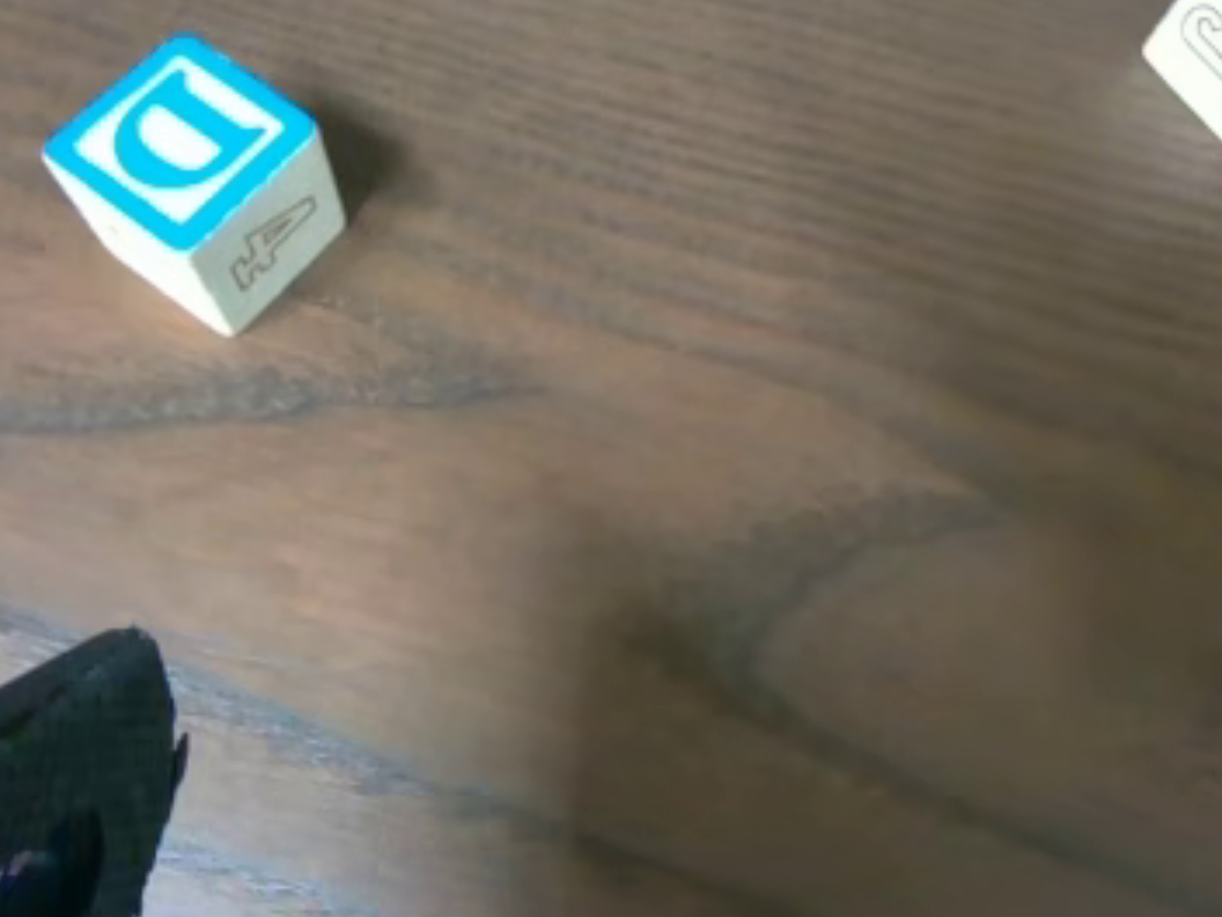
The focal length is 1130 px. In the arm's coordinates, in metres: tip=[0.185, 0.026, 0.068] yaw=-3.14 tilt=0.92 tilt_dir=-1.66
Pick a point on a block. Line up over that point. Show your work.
Block: at (192, 168)
Spot straight below the gripper: (639, 792)
Error right in the picture ≈ -0.071 m
Error up in the picture ≈ 0.081 m
Picture right, in the arm's axes = (cos(yaw), sin(yaw)) = (cos(-3.14), sin(-3.14)) = (-1.000, -0.002)
Picture up, in the arm's axes = (-sin(yaw), cos(yaw)) = (0.002, -1.000)
Move = error right · picture right + error up · picture up = -0.071 · (-1.000, -0.002) + 0.081 · (0.002, -1.000) = (0.071, -0.081) m
Target = tip + move = (0.185, 0.026) + (0.071, -0.081) = (0.256, -0.055) m
Length of the move = √(0.071² + (-0.081)²) = 0.108 m
Lined up before the move (within 0.02 m)? 0.108 ≥ 0.02, so no
